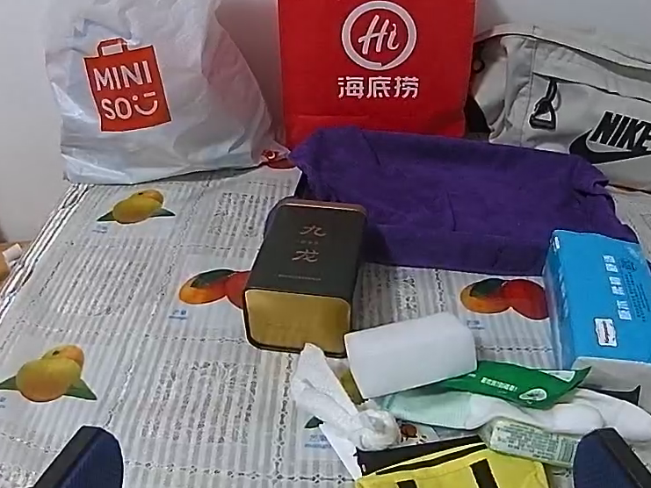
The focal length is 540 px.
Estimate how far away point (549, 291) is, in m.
0.45
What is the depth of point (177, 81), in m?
0.51
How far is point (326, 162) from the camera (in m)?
0.61
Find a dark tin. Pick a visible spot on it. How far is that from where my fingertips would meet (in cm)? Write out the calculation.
Where the fingertips would meet: pixel (348, 418), depth: about 13.1 cm
Dark tin: pixel (307, 275), depth: about 38.7 cm
Ahead = object depth - fingertip depth = 38.7 - 13.1 = 25.6 cm
Right of the fingertips: about -3.1 cm
Down from the fingertips: about -3.7 cm
Distance = sqrt(ahead^2 + right^2 + down^2) = sqrt(25.6^2 + (-3.1)^2 + (-3.7)^2) = 26.1 cm
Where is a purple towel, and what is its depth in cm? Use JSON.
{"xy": [447, 204], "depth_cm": 56.6}
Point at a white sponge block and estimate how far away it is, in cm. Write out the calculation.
Location: (412, 354)
Opposite edges: (351, 369), (473, 336)
Apparent span = sqrt((473 - 351)^2 + (369 - 336)^2) = 126 px
Physical span: about 8.4 cm
Distance = focal length * physical span / apparent span = 540 * 8.4 / 126 = 36.0 cm
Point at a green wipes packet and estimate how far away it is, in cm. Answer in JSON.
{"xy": [522, 384], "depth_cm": 32.5}
